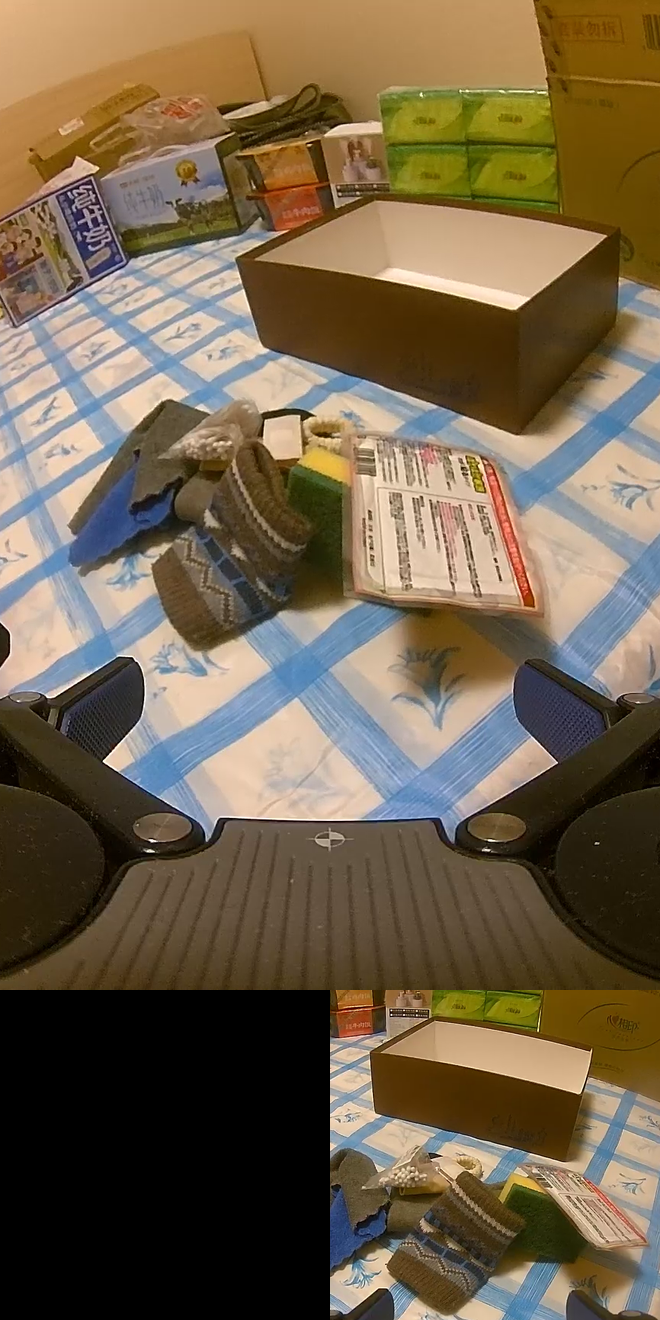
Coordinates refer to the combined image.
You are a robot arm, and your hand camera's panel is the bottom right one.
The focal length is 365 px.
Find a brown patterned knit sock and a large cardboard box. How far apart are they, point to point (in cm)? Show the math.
Brown patterned knit sock: at (455, 1239), depth ≈ 38.7 cm
Large cardboard box: at (632, 1009), depth ≈ 64.2 cm
Gap across the image ≈ 57.0 cm
Depth gap = 64.2 − 38.7 = 25.5 cm
Straight-line distance = √(gap across the image² + depth gap²) = √(57.0² + 25.5²) = 62.4 cm
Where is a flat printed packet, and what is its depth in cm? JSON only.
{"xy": [589, 1204], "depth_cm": 38.3}
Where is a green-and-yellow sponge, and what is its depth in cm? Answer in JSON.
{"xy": [540, 1214], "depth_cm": 37.0}
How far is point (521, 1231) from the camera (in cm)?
36.3
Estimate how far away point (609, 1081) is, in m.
0.780
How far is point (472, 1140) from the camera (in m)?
0.574
